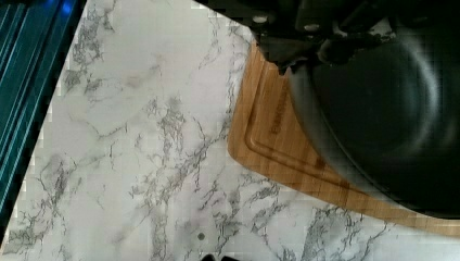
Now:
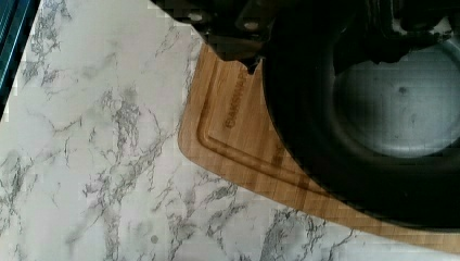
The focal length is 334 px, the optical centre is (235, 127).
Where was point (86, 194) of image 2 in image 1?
[132, 195]
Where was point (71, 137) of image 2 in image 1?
[116, 142]
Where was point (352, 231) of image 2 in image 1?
[386, 225]
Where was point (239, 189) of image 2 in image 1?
[281, 190]
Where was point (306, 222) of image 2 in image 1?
[345, 218]
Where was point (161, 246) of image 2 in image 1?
[207, 242]
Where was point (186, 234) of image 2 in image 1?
[231, 231]
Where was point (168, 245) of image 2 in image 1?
[215, 241]
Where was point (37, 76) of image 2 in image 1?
[79, 84]
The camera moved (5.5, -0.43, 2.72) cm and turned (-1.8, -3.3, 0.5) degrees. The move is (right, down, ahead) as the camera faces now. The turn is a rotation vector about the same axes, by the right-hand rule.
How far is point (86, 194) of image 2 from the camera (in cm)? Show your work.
Same point in image 1: (132, 195)
Lens distortion: small
Corrected for the turn = (132, 195) rotated by (1.8, 3.3, -0.5) degrees = (154, 184)
Shift in x = 154 - 86 = 68 px
Pixels from centre = 154 - 235 = -81 px
Depth = (focal length · move right - pixels from centre · move ahead) / shift = (334 · 5.5 - (-81) · 2.72) / 68 = (1837 - (-220.32)) / 68 = 2057.32 / 68 = 30.3 cm
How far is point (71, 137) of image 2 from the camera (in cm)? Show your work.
Same point in image 1: (116, 142)
Lens distortion: small
Corrected for the turn = (116, 142) rotated by (1.8, 3.3, -0.5) degrees = (137, 132)
Shift in x = 137 - 71 = 66 px
Pixels from centre = 137 - 235 = -98 px
Depth = (focal length · move right - pixels from centre · move ahead) / shift = (334 · 5.5 - (-98) · 2.72) / 66 = (1837 - (-266.56)) / 66 = 2103.56 / 66 = 31.9 cm
